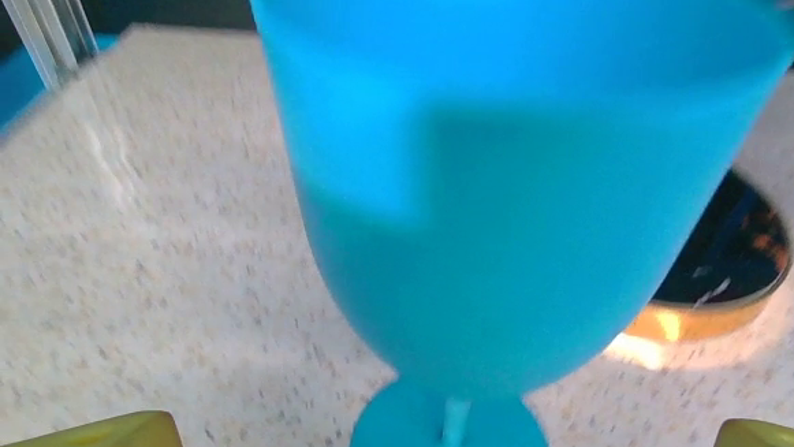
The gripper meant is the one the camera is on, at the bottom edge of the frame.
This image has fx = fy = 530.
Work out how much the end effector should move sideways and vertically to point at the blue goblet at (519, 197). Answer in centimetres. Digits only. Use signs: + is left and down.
-0.9, -4.9
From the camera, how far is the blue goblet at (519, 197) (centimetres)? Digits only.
6.4
